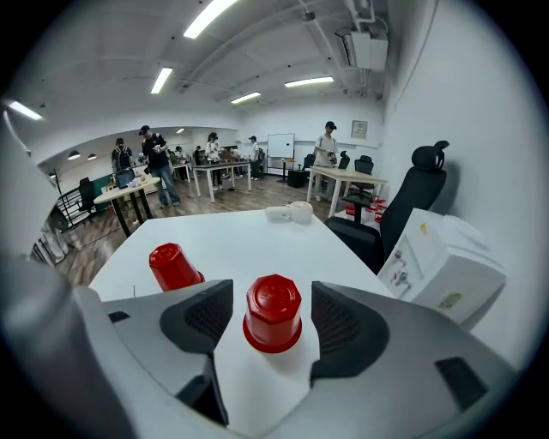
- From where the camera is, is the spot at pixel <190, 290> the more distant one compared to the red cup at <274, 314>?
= Nope
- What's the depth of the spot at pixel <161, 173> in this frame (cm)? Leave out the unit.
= 206.1
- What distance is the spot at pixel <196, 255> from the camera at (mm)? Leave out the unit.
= 248
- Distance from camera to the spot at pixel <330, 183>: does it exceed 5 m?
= Nope
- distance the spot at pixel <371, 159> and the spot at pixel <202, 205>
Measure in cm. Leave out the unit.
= 425.7
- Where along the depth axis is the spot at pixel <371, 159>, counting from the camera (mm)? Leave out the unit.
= 2739
